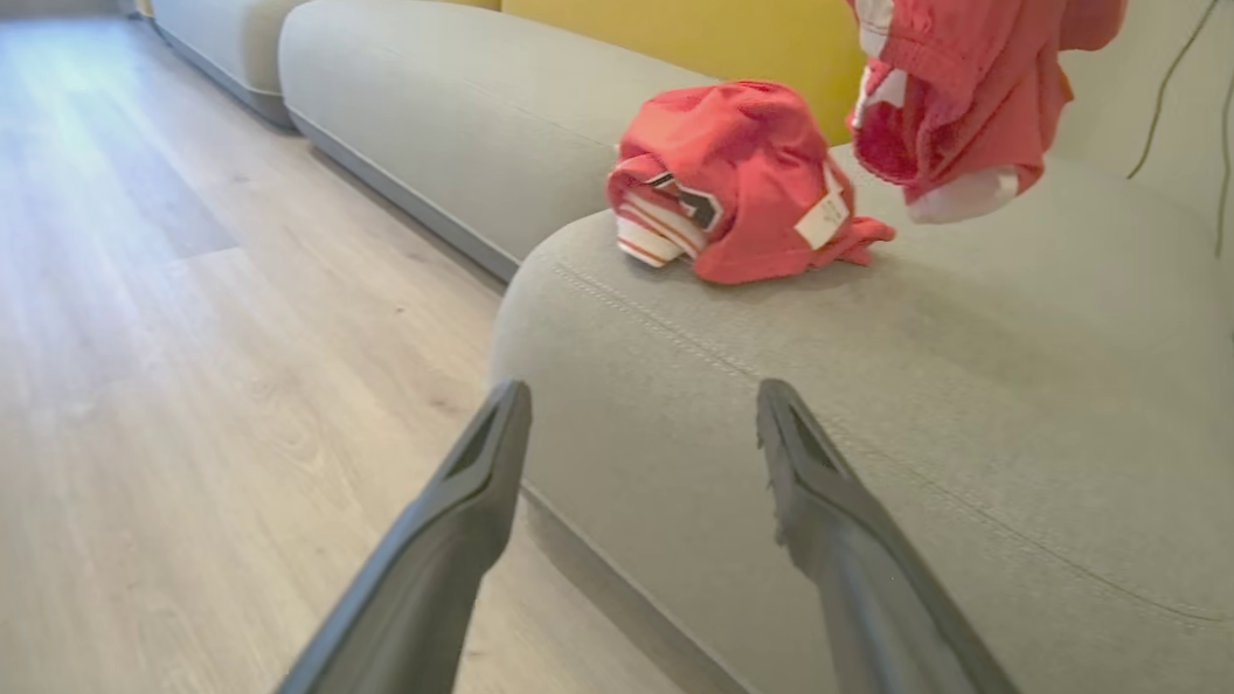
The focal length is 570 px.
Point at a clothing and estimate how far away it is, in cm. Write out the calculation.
Location: (727, 187)
Edge pixels: (609, 201), (838, 167)
Span in pixels = √((838 − 609)² + (201 − 167)²) = 232 px
Real span ≈ 16.4 cm
Depth = focal length × real span / span in pixels = 570 × 16.4 / 232 = 40.3 cm
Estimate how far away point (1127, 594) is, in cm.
26.4
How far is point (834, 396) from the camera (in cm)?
34.0
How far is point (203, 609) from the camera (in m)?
0.501
